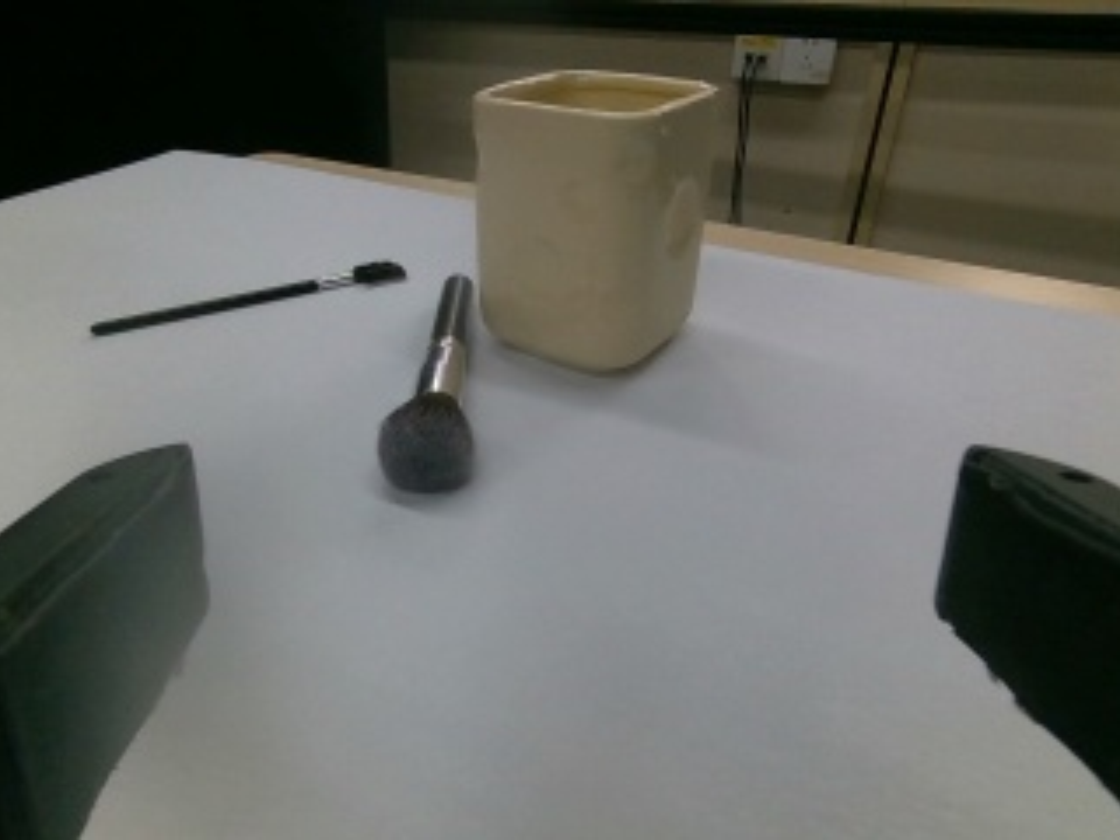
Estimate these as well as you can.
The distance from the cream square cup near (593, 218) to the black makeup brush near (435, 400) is 9.2 centimetres.
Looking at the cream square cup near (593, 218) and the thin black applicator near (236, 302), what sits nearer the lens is the cream square cup.
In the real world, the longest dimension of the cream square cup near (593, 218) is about 13.8 centimetres.
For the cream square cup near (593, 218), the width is 9.4 centimetres.
